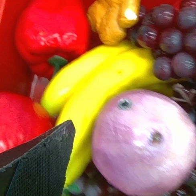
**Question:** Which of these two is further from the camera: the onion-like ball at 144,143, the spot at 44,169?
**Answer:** The onion-like ball at 144,143

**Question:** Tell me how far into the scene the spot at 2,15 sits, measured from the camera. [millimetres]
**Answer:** 264 millimetres

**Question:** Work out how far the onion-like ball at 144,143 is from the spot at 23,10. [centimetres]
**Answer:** 19.9 centimetres

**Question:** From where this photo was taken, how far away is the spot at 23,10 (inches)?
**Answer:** 11.3 inches

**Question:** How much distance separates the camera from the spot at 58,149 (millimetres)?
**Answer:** 135 millimetres

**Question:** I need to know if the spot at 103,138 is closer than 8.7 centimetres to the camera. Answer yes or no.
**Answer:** No

